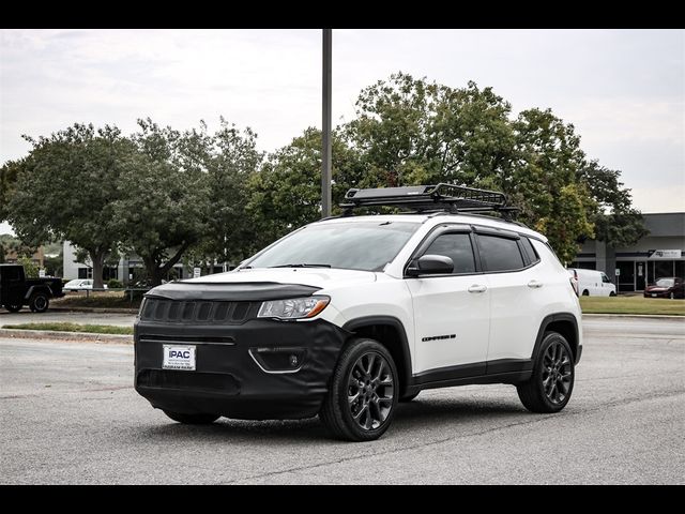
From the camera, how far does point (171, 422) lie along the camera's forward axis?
9273mm

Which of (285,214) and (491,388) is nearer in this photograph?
(491,388)

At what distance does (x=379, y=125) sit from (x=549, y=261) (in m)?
35.8

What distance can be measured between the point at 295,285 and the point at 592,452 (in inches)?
99.1

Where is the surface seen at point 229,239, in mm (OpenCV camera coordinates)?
(-5208, -814, 48469)

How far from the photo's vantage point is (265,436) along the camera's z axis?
8.45m

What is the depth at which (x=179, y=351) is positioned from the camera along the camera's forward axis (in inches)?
318

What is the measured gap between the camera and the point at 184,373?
8070 millimetres

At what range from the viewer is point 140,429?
28.9ft

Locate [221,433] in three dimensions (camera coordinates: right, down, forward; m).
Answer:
(-1.00, 1.44, 8.62)

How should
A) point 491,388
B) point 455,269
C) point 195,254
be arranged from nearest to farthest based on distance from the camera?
point 455,269 < point 491,388 < point 195,254

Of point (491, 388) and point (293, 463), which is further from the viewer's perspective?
point (491, 388)

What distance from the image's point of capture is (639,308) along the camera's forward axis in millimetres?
39031

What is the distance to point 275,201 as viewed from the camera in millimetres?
45781

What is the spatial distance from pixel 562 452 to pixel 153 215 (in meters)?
38.7

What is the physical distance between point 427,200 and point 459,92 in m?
37.6

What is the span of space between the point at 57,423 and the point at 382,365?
3.01m

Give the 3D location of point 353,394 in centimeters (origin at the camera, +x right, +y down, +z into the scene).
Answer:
(9, 106, 813)

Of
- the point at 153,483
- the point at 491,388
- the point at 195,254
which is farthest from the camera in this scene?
the point at 195,254

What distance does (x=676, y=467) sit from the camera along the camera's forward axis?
7.07 meters

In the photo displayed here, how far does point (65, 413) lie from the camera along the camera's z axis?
32.6ft

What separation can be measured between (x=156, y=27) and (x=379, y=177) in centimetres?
3567

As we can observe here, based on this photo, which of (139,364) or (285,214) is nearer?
(139,364)
